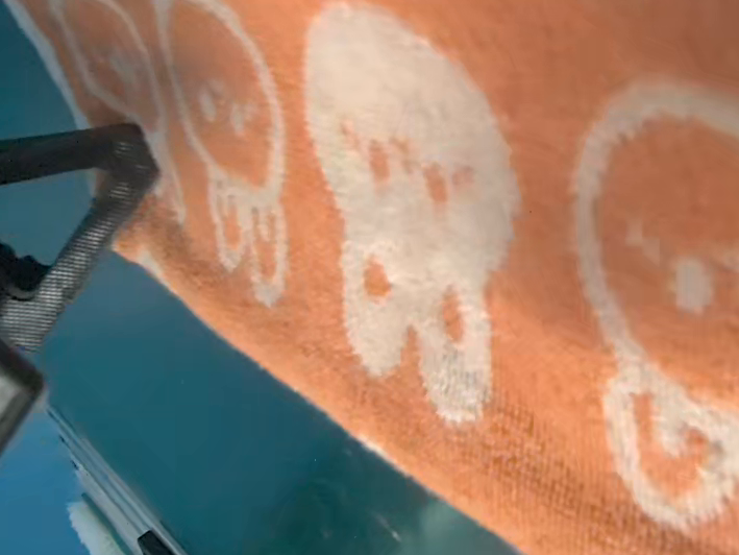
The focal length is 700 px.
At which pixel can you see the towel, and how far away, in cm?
[733,125], 7.2 cm

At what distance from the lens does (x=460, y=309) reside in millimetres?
129

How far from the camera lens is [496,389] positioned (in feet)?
0.435

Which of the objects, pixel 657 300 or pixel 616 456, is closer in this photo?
pixel 657 300

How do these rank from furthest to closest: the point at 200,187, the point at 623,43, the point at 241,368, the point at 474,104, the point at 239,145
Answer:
the point at 241,368, the point at 200,187, the point at 239,145, the point at 474,104, the point at 623,43

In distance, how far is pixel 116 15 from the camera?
0.599ft

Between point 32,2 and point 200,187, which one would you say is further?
point 32,2

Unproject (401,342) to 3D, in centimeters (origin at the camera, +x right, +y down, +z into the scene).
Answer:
(0.8, 1.2, 15.0)

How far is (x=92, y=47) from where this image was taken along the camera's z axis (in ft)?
0.677

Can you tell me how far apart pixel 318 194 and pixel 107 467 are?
0.516 m

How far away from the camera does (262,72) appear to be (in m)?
0.141

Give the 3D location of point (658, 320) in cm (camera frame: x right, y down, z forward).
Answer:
(4.1, 0.6, 9.2)

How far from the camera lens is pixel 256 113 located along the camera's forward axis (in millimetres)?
151

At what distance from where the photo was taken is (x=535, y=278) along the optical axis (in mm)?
110

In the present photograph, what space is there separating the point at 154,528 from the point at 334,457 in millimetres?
376

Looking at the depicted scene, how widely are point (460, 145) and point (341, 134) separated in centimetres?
2.9

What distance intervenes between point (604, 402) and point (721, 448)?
2.1 cm

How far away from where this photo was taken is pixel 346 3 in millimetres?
113
